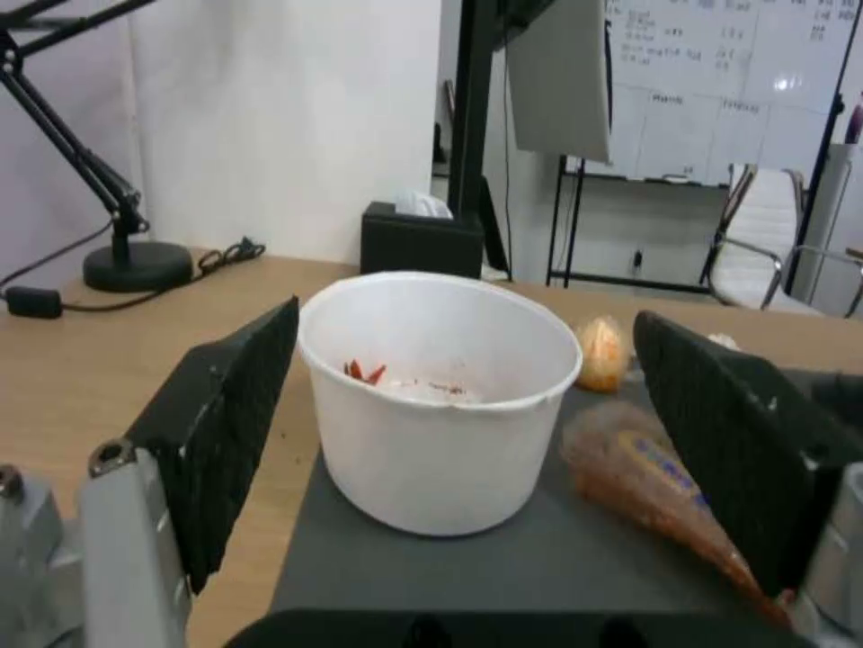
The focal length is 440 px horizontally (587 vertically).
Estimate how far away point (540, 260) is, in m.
3.138
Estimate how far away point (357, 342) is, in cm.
43.1
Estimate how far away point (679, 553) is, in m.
0.321
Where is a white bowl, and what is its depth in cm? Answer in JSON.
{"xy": [439, 462], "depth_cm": 28.0}
